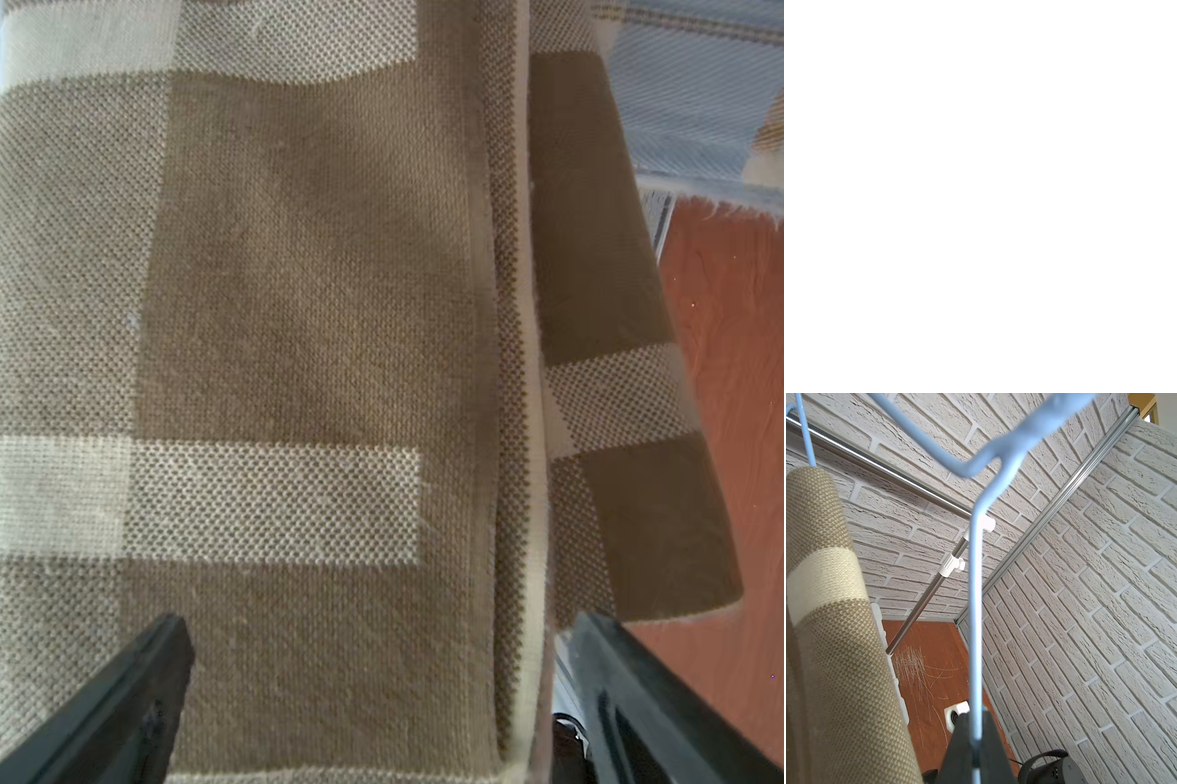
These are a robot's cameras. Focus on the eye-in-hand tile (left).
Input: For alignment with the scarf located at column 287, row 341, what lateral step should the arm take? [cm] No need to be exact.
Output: Left by 3 cm.
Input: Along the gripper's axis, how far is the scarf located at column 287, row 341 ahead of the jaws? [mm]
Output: ~47 mm.
